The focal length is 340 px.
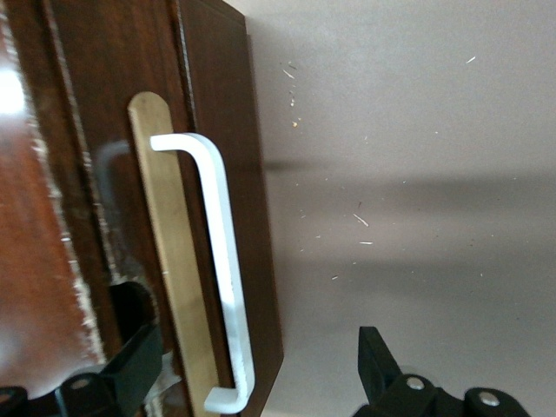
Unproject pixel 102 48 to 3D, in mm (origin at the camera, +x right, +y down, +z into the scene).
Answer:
(-74, -68, 139)

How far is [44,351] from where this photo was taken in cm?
14.8

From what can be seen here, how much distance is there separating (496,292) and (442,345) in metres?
0.071

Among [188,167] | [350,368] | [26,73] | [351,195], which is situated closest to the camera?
[26,73]

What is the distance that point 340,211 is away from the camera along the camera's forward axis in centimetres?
30.8

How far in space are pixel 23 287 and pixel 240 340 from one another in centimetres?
10.5

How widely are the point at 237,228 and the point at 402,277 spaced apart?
0.161m

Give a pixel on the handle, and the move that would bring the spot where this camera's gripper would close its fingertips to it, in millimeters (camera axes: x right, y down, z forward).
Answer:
(222, 261), offset (-19, -37, 9)

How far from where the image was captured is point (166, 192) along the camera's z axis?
174 mm

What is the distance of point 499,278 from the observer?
0.936 ft

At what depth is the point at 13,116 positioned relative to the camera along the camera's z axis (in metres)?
0.114

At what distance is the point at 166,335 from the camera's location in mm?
175

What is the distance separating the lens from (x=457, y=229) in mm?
284

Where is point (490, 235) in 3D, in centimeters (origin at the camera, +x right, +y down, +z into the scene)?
(17.4, 2.0, 27.8)

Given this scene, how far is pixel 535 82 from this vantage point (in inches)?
9.46

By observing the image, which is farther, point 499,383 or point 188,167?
point 499,383

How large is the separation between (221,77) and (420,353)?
0.305 meters

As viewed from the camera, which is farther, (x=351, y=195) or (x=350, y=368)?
(x=350, y=368)
